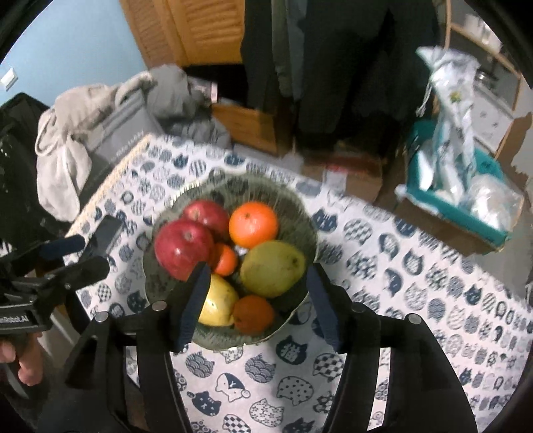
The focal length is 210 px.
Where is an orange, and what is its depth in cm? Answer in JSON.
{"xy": [254, 224], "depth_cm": 25.6}
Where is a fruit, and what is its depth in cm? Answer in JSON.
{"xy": [272, 266], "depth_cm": 21.0}
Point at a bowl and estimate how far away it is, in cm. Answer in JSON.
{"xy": [230, 191], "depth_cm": 34.6}
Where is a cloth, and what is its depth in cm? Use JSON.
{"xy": [389, 265], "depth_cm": 22.9}
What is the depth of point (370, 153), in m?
0.640
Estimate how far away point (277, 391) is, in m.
0.173
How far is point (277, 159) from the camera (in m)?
0.873
